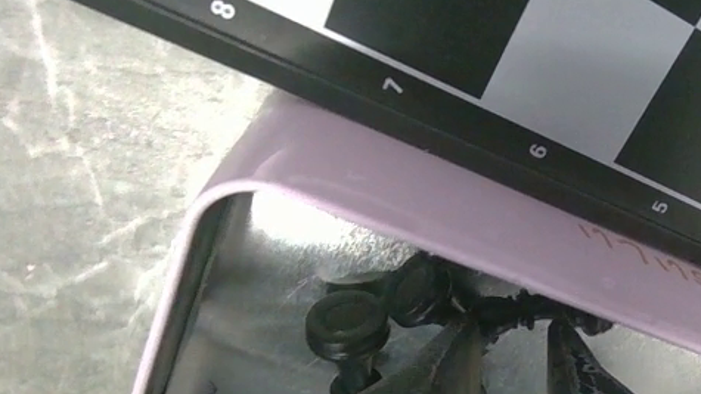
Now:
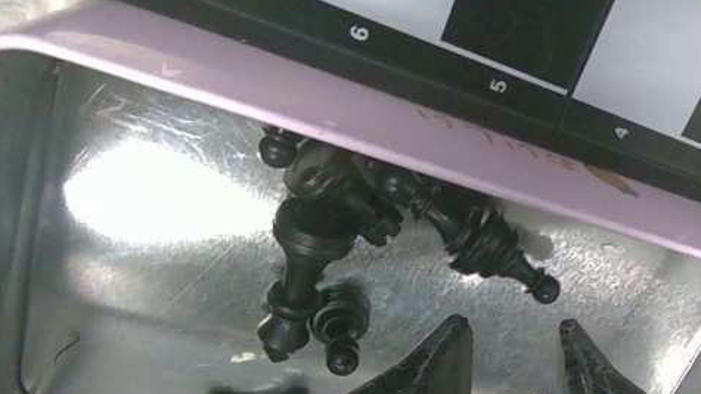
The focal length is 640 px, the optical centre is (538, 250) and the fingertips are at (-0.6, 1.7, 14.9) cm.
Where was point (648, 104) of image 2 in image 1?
out of view
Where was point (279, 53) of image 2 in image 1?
[459, 164]
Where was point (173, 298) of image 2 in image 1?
[307, 364]
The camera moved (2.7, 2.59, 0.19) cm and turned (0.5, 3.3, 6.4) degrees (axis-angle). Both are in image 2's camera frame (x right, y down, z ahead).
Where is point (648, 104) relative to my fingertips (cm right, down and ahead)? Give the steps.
Same point in image 1: out of view, so can't triangulate
Estimated depth ≈ 15.5 cm
Right of the camera = (x − centre x) × depth ÷ focal length = (648 − 538) × 15.5 ÷ 640 = 2.7 cm
Down from the camera = (y − centre y) × depth ÷ focal length = (104 − 250) × 15.5 ÷ 640 = -3.5 cm
Offset = (right, down, depth) − fingertips = (2.7, -3.5, 15.5) − (-0.6, 1.7, 14.9) = (3.3, -5.2, 0.6) cm
Between the fingers? no
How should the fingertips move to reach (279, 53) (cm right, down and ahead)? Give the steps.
Same point in image 1: (459, 164)
Lens distortion: small
With the camera's turn undone = (459, 164) rotated by (-0.5, -3.3, -6.4) degrees = (413, 180)
Parallax in x = 413 − 279 = 134 px
Pixels from centre = 413 − 538 = -125 px
Depth = (focal length × move right − pixels from centre × move ahead) ÷ parallax = (640 × 2.7 − (-125) × 0.19) ÷ 134 = (1728 − (-23.75)) ÷ 134 = 1751.75 ÷ 134 = 13.1 cm
Right of the camera = (x − centre x) × depth ÷ focal length = (279 − 538) × 13.1 ÷ 640 = -5.3 cm
Down from the camera = (y − centre y) × depth ÷ focal length = (53 − 250) × 13.1 ÷ 640 = -4.0 cm
Offset = (right, down, depth) − fingertips = (-5.3, -4.0, 13.1) − (-0.6, 1.7, 14.9) = (-4.7, -5.7, -1.8) cm
Between the fingers? no
